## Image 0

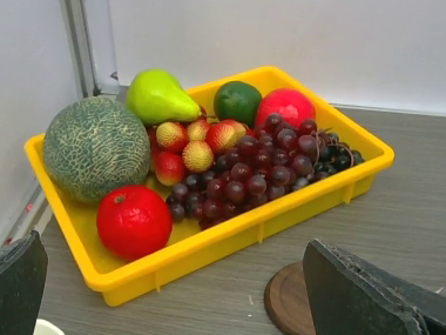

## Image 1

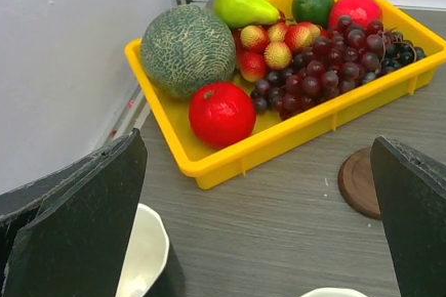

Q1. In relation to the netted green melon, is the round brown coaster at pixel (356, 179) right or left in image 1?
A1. right

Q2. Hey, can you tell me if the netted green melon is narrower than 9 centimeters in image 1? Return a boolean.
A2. false

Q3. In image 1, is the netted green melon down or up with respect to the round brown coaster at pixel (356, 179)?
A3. up

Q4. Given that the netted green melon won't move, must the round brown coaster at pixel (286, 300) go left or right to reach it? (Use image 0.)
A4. left

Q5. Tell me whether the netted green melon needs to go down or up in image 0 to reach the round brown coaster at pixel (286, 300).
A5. down

